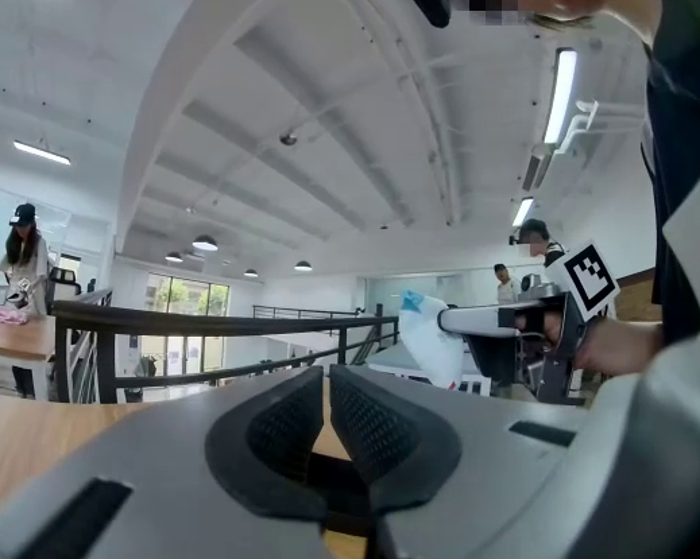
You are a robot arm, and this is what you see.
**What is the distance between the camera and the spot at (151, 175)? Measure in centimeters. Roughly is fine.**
approximately 302 centimeters

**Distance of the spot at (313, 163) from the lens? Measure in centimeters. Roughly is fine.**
approximately 365 centimeters

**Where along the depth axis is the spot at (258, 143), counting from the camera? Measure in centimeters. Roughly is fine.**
approximately 298 centimeters

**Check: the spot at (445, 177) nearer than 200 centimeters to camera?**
no

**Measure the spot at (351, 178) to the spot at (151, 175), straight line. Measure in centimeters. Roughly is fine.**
approximately 463 centimeters

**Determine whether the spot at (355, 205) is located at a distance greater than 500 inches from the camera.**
no

